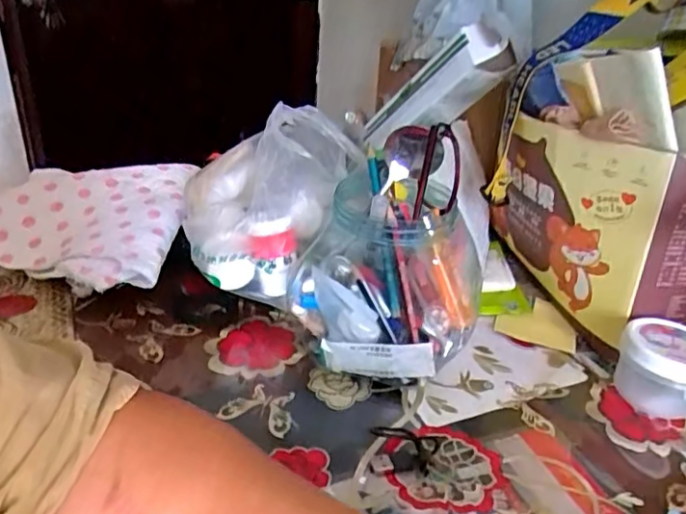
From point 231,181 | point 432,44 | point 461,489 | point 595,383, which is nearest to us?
point 461,489

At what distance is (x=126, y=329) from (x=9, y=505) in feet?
0.771

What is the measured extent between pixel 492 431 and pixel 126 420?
0.245 metres

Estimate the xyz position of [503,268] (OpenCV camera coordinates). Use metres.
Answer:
(0.158, 0.011, 0.576)

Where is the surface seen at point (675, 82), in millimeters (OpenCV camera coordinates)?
(235, -123, 414)

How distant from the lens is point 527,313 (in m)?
0.535

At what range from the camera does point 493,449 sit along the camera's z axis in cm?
39.6

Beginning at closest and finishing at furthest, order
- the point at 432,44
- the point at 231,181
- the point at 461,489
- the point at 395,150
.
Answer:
the point at 461,489, the point at 395,150, the point at 231,181, the point at 432,44

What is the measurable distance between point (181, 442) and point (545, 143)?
1.202 feet

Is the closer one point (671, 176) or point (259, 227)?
point (671, 176)

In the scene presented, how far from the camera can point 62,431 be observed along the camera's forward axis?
0.911 ft

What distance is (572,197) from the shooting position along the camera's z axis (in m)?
0.474

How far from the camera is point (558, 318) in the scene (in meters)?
0.530

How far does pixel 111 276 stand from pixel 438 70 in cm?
32.9

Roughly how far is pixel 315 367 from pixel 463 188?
24.2 cm

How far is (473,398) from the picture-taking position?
444 millimetres

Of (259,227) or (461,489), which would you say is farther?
(259,227)

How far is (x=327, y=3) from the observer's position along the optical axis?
144.9 cm

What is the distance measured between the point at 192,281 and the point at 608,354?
0.367m

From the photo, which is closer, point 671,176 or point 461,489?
point 461,489

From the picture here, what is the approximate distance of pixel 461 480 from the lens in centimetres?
37.4

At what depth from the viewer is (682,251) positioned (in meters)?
0.439

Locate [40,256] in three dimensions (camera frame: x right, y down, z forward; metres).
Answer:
(-0.270, 0.000, 0.524)
